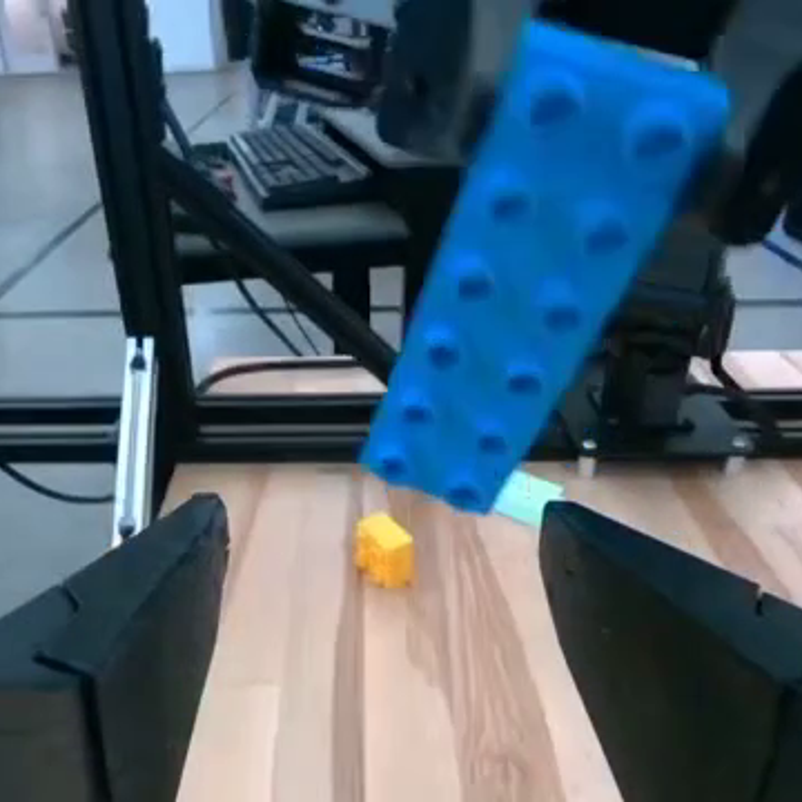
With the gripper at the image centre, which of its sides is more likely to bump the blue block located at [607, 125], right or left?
Right

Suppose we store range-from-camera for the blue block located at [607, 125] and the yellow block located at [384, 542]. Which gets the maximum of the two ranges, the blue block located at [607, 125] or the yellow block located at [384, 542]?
The yellow block

